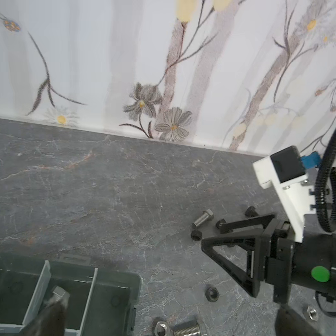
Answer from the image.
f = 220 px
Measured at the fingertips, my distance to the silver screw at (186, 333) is 28 cm.
